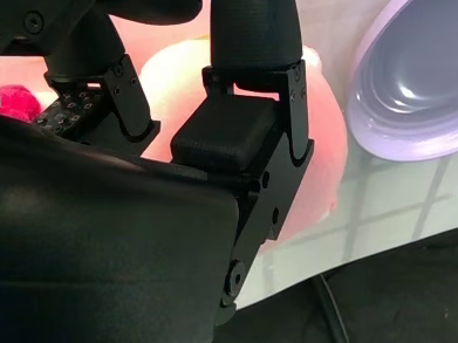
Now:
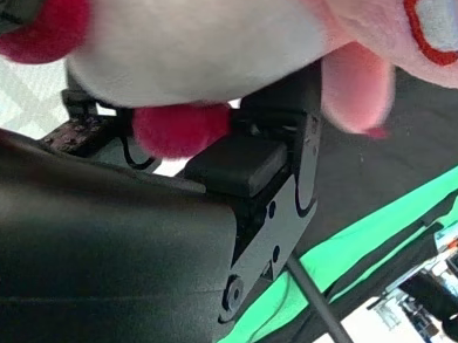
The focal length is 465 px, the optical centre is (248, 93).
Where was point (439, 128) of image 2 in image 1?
out of view
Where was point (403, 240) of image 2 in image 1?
out of view
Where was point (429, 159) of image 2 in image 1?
out of view
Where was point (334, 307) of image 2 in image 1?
out of view
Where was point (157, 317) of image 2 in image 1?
on the gripper
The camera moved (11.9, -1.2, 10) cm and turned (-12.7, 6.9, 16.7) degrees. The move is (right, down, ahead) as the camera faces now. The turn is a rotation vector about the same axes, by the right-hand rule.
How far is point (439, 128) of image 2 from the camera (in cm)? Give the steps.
Same point in image 1: out of view, so can't triangulate
Depth by eye ≈ 80.4 cm
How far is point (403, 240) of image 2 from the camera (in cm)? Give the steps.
Same point in image 1: out of view, so can't triangulate
Depth by eye ≈ 102.9 cm
